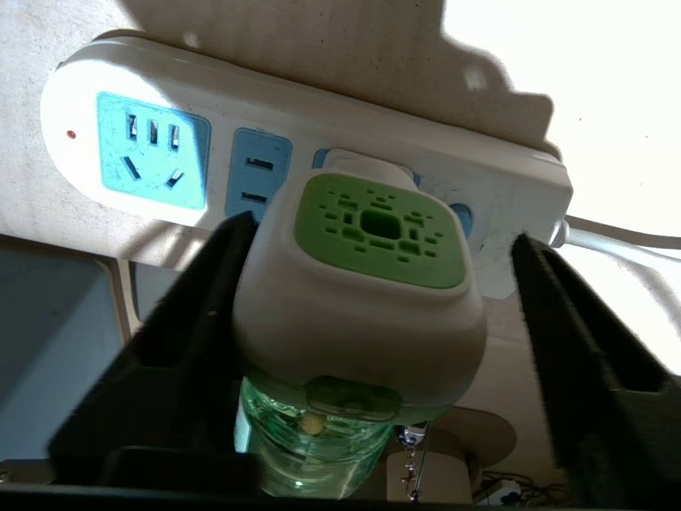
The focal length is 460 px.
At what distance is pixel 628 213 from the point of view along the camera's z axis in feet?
0.573

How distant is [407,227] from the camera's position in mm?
97

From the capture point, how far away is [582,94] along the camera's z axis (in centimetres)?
14.7

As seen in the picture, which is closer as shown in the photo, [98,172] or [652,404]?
[652,404]

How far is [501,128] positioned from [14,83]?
168mm

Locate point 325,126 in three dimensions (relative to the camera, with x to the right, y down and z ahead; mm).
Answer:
(-5, -41, 145)

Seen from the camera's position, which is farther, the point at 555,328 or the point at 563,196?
the point at 563,196

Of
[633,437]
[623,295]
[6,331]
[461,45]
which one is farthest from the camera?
[6,331]

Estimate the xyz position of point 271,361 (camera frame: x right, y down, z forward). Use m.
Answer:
(-0.013, 0.019, 0.084)

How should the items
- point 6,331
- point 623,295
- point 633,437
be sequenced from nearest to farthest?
1. point 633,437
2. point 623,295
3. point 6,331

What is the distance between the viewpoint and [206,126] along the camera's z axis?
0.482ft

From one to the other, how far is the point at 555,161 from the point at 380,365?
0.116 metres

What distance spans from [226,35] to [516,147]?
0.337 ft

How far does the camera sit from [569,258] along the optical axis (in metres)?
0.193

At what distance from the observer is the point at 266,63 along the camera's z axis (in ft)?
0.488

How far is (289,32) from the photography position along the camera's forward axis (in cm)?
14.1

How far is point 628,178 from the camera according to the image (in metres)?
0.165

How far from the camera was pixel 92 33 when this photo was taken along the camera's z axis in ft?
0.477

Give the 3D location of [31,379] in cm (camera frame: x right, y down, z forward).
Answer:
(-61.9, 24.8, 92.5)

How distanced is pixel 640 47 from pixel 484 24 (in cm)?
4.9

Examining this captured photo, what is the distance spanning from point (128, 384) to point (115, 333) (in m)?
1.241

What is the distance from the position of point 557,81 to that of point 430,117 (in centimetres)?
4.1

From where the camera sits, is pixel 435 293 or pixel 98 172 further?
pixel 98 172
